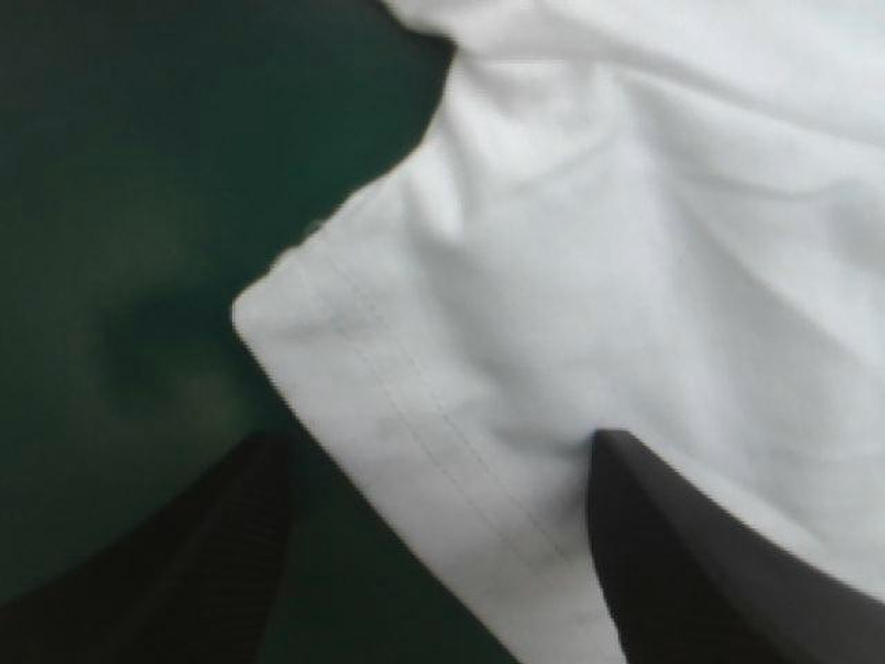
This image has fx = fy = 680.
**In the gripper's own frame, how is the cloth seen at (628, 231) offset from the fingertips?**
right by 3.0 cm / up by 4.2 cm / forward by 0.7 cm

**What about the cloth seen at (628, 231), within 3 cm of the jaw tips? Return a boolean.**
false

